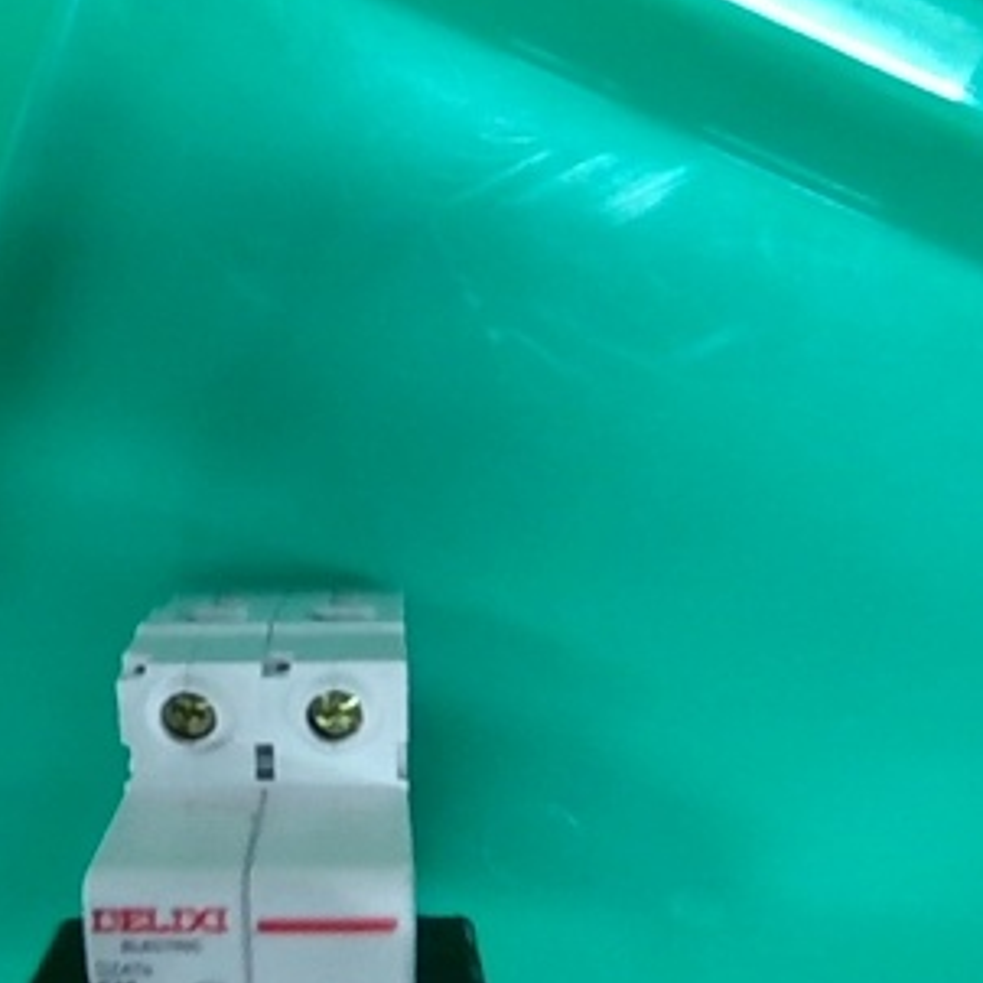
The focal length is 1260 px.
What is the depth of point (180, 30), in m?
0.172
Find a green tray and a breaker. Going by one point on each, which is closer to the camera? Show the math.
Green tray: pixel (860, 525), depth ≈ 18.5 cm
Breaker: pixel (258, 942), depth ≈ 13.6 cm
Depths: 13.6 < 18.5
Answer: breaker
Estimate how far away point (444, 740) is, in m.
0.199
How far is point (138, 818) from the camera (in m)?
0.148
